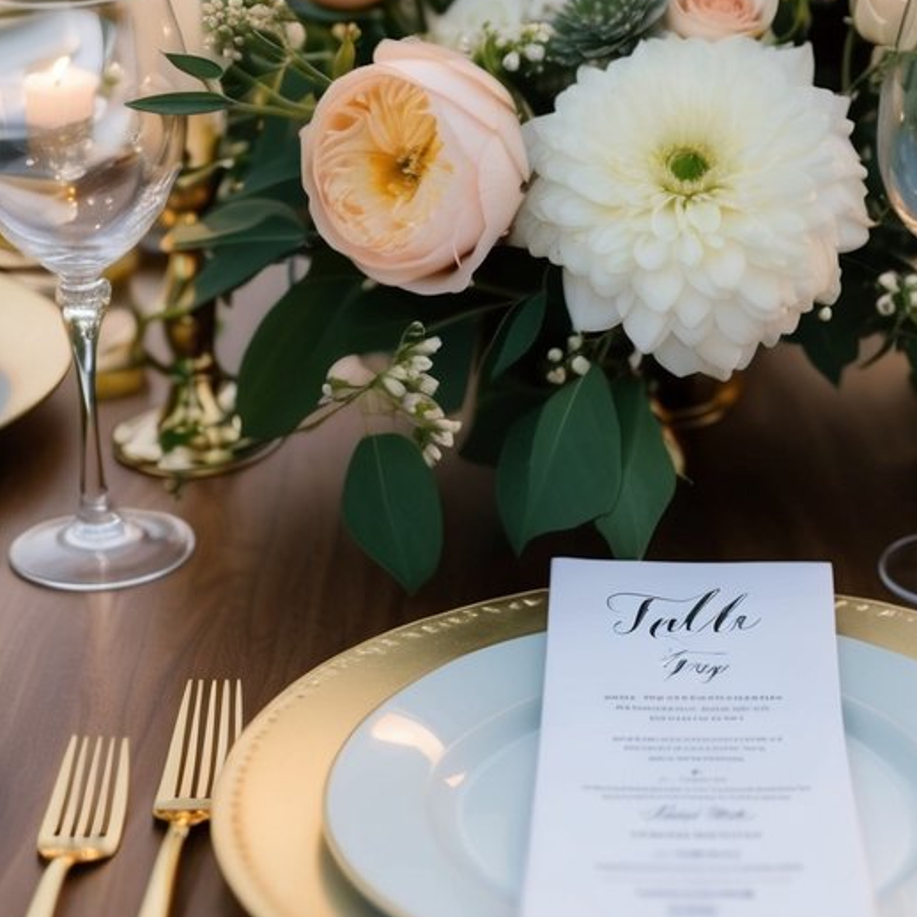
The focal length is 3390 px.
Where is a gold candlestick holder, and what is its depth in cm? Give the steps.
Location: (195, 356)
Opposite edges: (186, 477), (195, 121)
Apparent size = √((195 - 186)² + (477 - 121)²) = 356 px
Actual size ≈ 16.0 cm
Distance = focal length × actual size / apparent size = 3390 × 16.0 / 356 = 152.4 cm
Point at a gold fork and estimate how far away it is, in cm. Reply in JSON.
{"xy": [179, 815], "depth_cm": 118.6}
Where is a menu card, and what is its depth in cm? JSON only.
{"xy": [696, 776], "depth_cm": 116.9}
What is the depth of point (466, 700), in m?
1.22
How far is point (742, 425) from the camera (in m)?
1.52
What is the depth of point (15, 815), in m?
1.20
